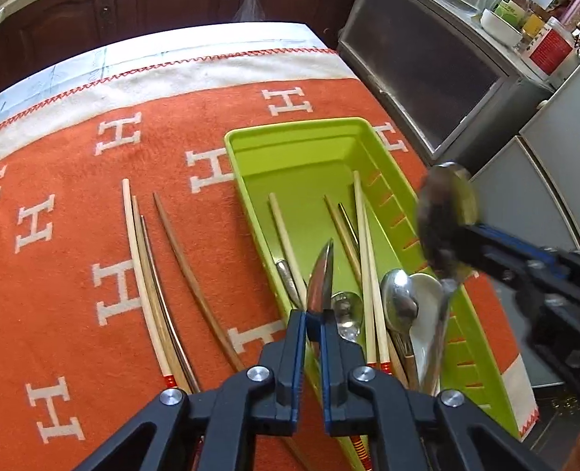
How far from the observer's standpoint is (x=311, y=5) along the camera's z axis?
2.362 feet

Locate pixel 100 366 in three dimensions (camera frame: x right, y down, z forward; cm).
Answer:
(-12.8, 8.4, 14.4)

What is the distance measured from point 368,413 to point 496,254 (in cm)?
9.7

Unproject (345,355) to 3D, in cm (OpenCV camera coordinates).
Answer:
(1.7, 3.9, 8.7)

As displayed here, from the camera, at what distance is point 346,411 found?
0.205ft

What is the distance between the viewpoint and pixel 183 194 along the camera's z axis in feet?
0.689

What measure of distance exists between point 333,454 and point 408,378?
2.96 inches

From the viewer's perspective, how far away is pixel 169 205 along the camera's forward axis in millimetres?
204

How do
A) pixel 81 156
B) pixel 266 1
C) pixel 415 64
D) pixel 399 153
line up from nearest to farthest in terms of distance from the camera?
pixel 81 156, pixel 399 153, pixel 415 64, pixel 266 1

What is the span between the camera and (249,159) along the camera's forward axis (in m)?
0.211

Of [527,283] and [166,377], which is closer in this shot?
[527,283]

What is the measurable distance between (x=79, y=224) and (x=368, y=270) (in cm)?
22.4

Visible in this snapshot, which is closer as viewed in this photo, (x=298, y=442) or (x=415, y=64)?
(x=298, y=442)

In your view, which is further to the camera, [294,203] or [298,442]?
[294,203]

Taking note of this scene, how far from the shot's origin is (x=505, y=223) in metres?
0.501

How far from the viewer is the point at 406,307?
176 mm

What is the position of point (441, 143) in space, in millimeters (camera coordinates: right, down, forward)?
(366, -228, 604)

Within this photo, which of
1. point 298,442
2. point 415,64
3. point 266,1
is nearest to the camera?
point 298,442

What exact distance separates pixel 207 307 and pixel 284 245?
0.225 ft

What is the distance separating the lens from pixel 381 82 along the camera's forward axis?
2.393 ft

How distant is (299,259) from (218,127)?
14.5cm

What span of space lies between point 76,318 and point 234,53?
1.104 feet

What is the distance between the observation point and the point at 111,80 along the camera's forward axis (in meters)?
0.256
